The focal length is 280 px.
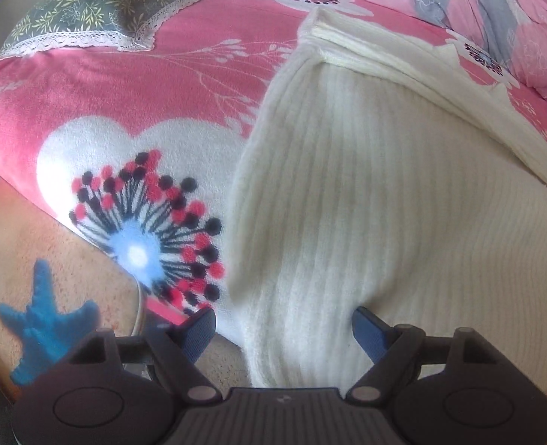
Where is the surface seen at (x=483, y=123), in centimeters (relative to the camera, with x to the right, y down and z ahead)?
(24.9, -12.6, 25.0)

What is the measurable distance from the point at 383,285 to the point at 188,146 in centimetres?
16.3

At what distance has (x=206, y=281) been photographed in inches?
6.75

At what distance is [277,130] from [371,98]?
0.087 m

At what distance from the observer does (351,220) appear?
16.6 cm

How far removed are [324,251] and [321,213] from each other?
0.079 ft

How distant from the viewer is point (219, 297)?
172mm

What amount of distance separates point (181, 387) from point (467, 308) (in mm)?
190

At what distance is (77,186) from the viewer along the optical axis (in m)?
0.172

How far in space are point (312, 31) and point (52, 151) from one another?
286 millimetres

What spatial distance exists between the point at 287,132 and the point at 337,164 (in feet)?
0.145

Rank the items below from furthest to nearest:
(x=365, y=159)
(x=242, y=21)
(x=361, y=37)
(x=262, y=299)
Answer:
(x=242, y=21) → (x=361, y=37) → (x=365, y=159) → (x=262, y=299)

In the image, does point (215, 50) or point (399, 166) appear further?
point (215, 50)

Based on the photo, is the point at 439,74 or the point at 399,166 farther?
the point at 439,74

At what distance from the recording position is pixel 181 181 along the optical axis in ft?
0.593

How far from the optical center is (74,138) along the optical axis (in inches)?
7.09

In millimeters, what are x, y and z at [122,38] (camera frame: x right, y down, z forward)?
(-189, -234, 254)

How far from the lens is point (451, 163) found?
0.167 metres

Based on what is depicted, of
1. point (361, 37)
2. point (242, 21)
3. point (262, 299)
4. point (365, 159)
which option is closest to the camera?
point (262, 299)

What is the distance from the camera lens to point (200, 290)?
17.2cm

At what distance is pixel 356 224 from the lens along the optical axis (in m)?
0.164

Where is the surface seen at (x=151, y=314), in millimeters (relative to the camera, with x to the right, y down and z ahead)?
(-90, 66, 183)

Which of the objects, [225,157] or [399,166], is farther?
[225,157]
